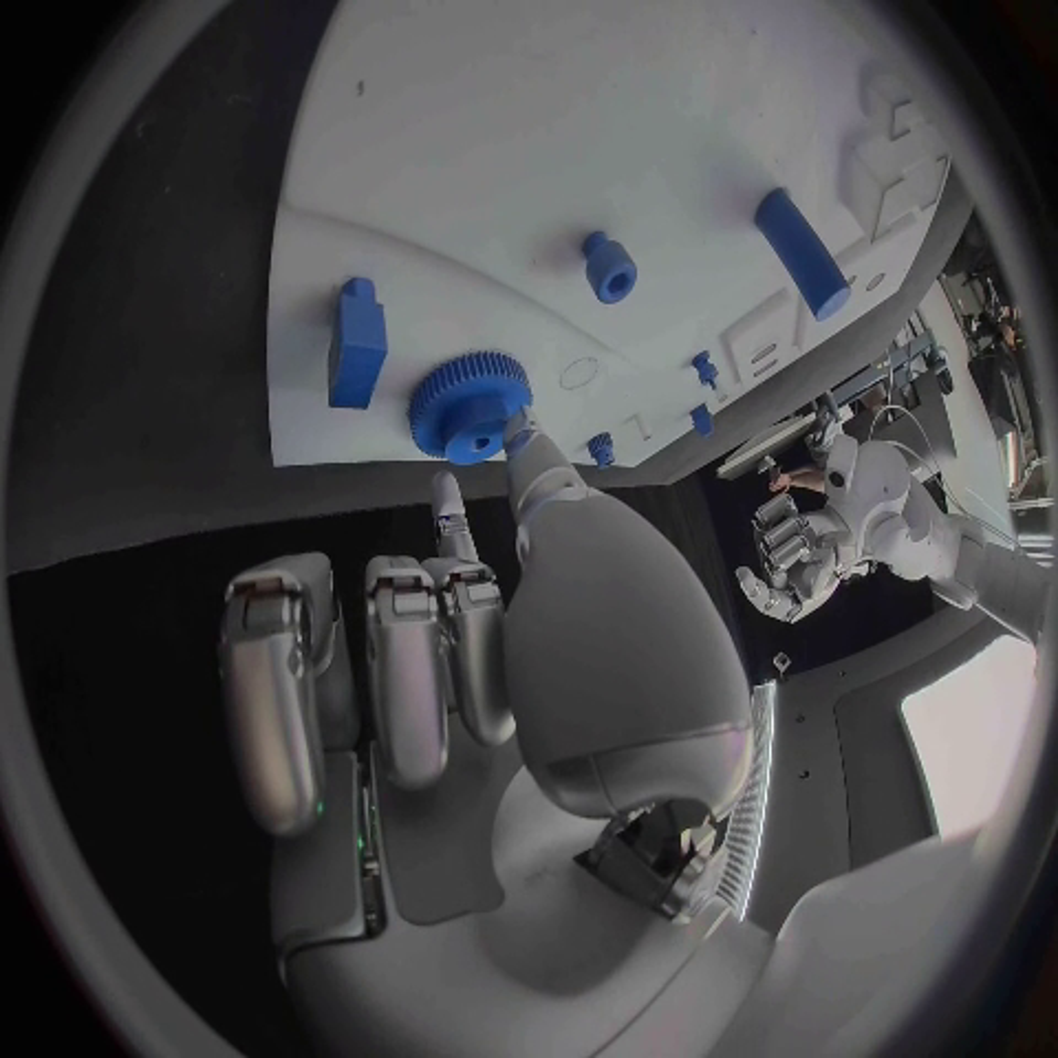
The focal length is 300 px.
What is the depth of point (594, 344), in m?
0.131
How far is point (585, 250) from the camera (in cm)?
7.0
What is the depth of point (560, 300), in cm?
8.7
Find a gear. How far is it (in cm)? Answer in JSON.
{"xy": [468, 406], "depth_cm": 12.0}
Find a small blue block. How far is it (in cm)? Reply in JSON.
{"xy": [358, 340], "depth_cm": 6.1}
